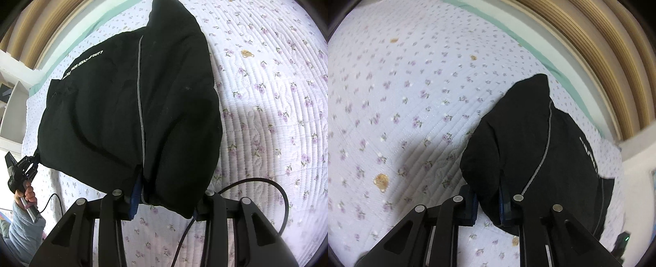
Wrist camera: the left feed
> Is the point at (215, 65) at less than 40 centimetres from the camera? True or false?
True.
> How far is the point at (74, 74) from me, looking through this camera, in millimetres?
203
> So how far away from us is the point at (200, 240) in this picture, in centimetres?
11.6
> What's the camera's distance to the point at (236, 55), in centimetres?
15.2
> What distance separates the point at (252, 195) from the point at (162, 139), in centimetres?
12.8
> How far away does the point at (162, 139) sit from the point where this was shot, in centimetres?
10.7
